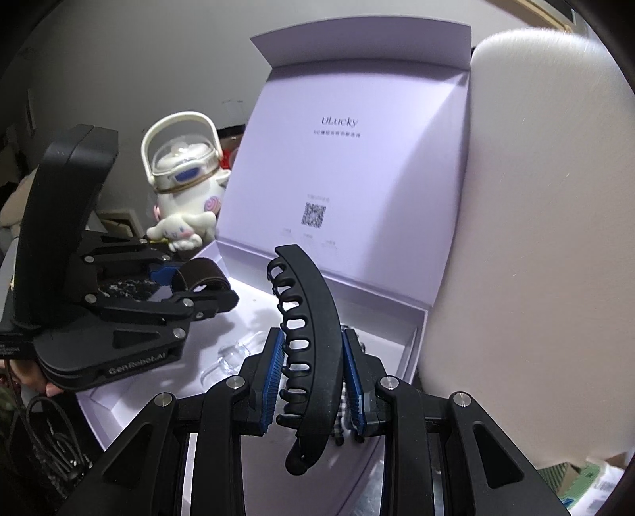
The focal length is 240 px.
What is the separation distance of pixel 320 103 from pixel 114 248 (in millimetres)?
216

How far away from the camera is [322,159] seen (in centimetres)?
19.5

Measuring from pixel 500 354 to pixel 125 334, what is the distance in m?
0.199

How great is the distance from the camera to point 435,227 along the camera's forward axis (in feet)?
0.523

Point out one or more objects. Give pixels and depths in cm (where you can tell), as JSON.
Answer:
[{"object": "white foam sheet", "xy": [548, 237]}, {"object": "long black banana hair clip", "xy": [307, 336], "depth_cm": 11.3}, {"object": "box lid", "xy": [357, 158], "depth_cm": 18.2}]

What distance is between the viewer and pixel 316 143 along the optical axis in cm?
19.7

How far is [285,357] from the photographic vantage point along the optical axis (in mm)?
121

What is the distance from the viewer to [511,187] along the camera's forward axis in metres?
0.088

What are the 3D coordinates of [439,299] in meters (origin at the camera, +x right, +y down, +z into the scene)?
(0.093, 0.021, 0.162)

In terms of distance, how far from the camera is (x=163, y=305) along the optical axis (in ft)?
0.391

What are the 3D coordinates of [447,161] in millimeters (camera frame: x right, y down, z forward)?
(102, -83, 152)

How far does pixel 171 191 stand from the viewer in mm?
220

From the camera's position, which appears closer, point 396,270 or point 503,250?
point 503,250

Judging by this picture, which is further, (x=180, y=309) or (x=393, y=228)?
(x=393, y=228)

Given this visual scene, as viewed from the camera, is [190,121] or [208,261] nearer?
[208,261]

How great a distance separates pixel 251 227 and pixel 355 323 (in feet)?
0.434

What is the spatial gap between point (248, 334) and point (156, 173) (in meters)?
0.201

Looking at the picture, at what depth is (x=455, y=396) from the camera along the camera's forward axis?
0.210 ft
